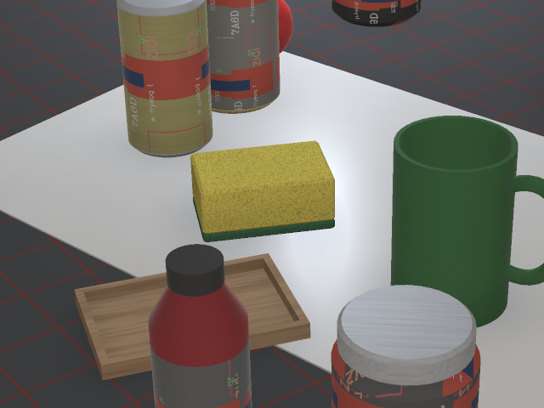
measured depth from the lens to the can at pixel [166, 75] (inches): 41.1
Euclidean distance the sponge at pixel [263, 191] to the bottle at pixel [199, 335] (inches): 9.8
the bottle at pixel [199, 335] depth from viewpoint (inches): 28.5
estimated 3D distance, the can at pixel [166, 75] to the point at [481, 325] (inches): 12.5
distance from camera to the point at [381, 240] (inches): 38.2
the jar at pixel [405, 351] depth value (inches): 25.0
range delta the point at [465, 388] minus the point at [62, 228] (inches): -13.7
